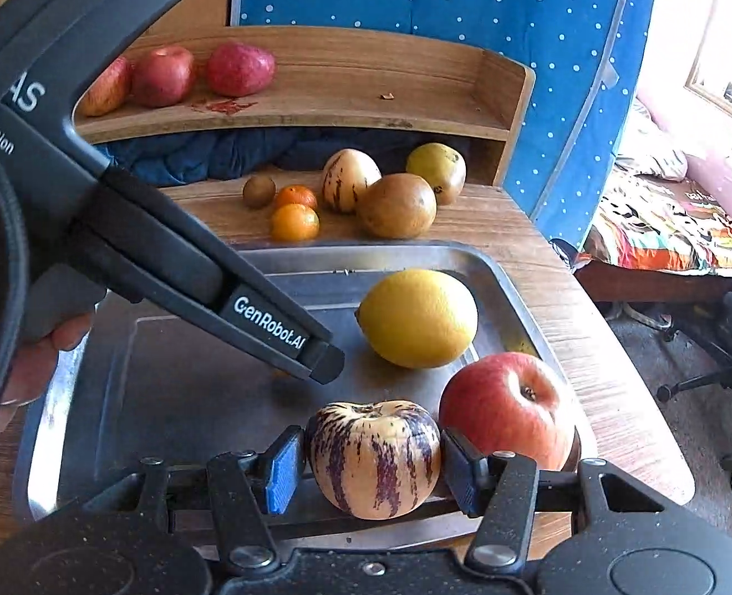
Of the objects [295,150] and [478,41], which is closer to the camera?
[295,150]

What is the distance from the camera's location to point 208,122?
1.073 ft

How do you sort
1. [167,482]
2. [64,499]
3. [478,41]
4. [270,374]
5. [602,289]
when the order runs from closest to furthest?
1. [167,482]
2. [64,499]
3. [270,374]
4. [478,41]
5. [602,289]

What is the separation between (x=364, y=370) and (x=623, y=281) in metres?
1.27

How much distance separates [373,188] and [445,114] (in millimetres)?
152

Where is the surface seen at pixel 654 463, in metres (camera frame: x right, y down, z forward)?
(0.179, 0.099, 0.196)

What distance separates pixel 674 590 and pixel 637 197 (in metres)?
1.77

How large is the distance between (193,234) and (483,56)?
46.0 cm

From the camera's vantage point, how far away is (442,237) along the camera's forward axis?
33.8 cm

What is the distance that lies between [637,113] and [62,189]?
9.014 feet

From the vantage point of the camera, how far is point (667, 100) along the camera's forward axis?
76.74 inches

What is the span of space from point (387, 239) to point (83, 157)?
244 mm

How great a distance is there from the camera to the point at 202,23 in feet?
1.15

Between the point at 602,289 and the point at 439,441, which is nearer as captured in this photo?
the point at 439,441

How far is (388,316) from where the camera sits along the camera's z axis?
21.1cm

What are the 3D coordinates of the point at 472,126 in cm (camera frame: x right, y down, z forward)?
(10.4, -17.2, 37.7)

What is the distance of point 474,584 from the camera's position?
4.7 centimetres

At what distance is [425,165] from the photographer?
348 millimetres

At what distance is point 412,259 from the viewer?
0.30 meters

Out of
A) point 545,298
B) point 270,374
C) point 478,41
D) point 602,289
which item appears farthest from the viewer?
point 602,289

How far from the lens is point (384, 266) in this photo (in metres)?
0.29

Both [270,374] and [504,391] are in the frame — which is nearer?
[504,391]

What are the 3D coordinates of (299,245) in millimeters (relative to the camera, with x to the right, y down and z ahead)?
(-46, -36, 281)
